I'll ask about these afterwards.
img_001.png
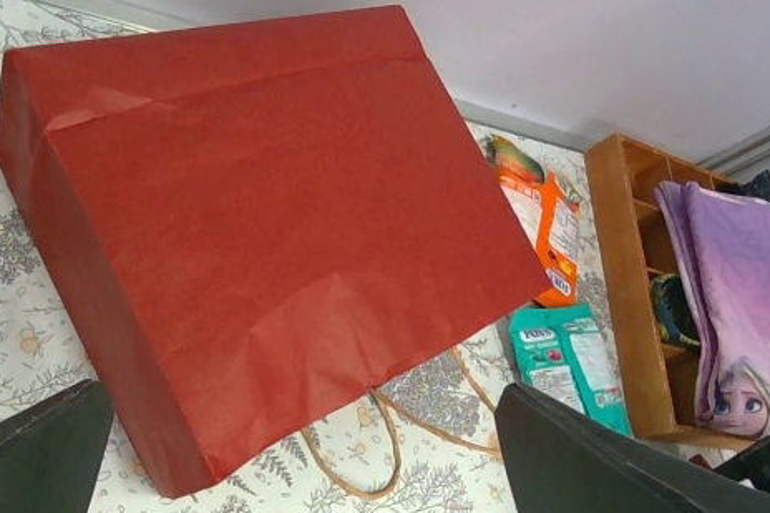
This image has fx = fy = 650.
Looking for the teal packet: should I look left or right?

right

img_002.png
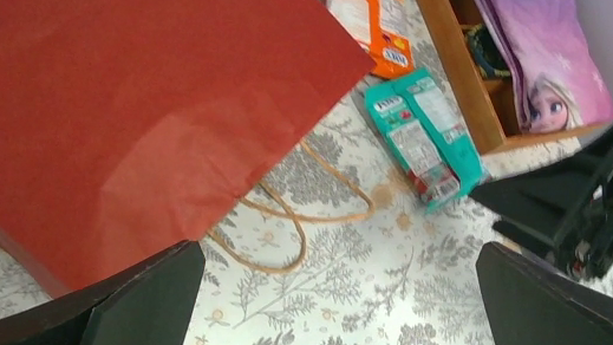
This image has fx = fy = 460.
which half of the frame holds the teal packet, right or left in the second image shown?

right

